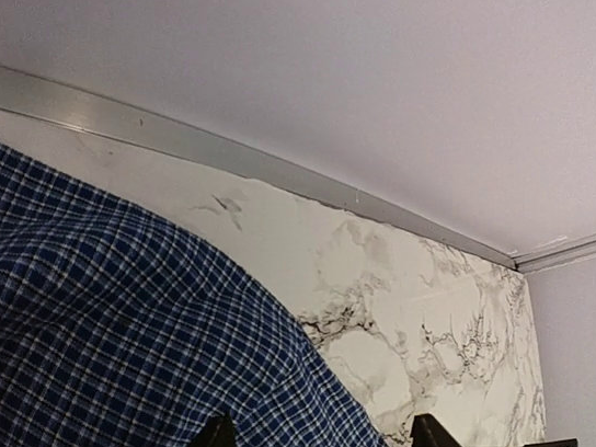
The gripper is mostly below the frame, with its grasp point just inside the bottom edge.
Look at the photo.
* **claw tip to the garment located at (113, 332) distance (millimeters):** 70
